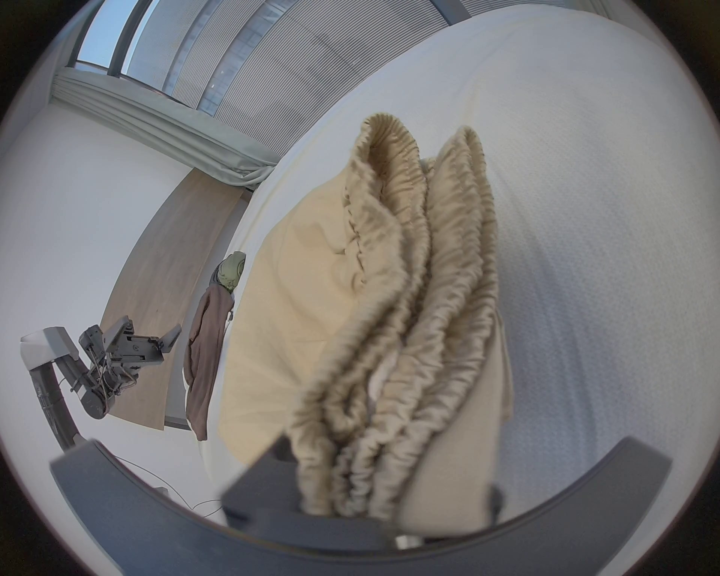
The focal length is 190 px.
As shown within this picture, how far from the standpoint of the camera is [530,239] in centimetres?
6.4

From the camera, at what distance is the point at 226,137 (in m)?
0.814

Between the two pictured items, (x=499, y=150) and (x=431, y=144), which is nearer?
(x=499, y=150)

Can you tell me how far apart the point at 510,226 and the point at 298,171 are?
1.558 ft

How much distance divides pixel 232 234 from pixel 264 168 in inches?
18.28

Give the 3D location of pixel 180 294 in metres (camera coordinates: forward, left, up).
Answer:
(0.728, 0.849, -0.028)

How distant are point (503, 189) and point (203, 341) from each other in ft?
1.879

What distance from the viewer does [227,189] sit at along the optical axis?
1.033 meters

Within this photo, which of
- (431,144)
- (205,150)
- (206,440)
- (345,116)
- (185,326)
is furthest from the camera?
(205,150)

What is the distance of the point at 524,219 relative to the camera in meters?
0.067

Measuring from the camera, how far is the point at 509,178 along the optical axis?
76 millimetres

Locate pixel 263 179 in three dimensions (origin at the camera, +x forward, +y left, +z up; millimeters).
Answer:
(1054, 599, 687)

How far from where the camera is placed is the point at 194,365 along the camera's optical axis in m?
0.407

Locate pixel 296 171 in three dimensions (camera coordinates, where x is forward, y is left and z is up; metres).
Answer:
(0.433, 0.157, 0.293)

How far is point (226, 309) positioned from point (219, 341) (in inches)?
2.92

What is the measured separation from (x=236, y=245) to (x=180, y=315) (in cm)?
46.2

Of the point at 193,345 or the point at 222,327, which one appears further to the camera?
the point at 193,345

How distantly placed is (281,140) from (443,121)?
1327mm

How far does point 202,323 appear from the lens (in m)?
0.428

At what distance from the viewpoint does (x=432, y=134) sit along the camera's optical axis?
12.8 centimetres

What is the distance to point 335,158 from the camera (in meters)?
0.265

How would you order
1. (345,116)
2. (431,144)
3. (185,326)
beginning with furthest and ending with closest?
(185,326) > (345,116) > (431,144)
